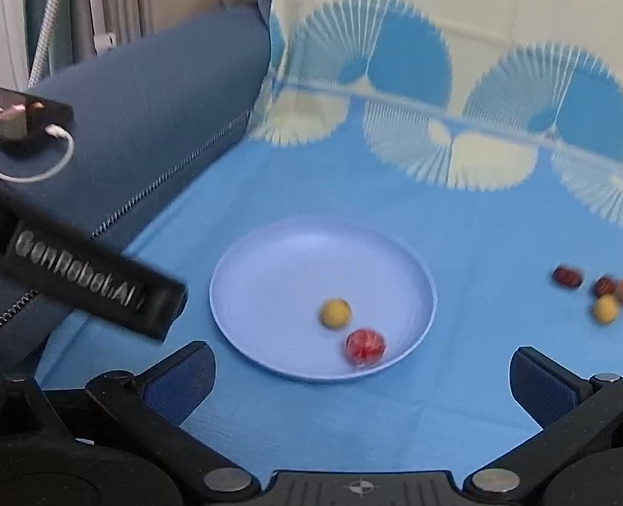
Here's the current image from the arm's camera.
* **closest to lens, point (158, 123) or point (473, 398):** Point (473, 398)
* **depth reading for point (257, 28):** 67.3 cm
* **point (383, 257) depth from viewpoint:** 45.0 cm
